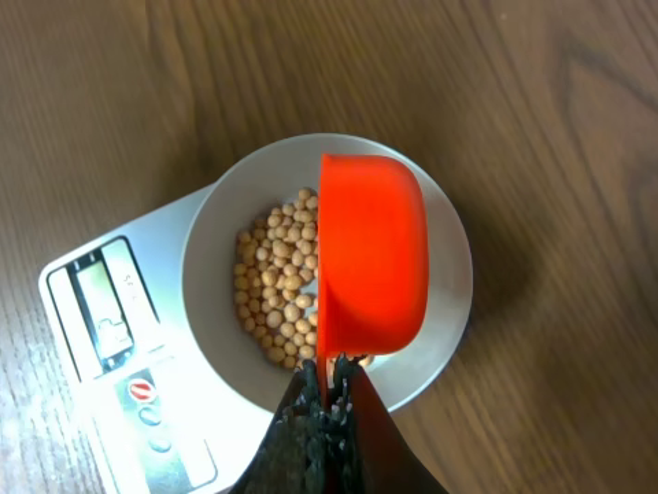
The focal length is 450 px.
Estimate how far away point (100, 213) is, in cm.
27.8
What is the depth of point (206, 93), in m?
0.291
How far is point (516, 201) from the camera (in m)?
0.270
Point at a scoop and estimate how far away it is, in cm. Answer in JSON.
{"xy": [370, 210], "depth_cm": 11.9}
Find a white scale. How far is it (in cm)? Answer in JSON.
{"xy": [173, 427], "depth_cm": 23.3}
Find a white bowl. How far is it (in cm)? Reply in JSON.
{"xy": [280, 169], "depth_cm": 20.5}
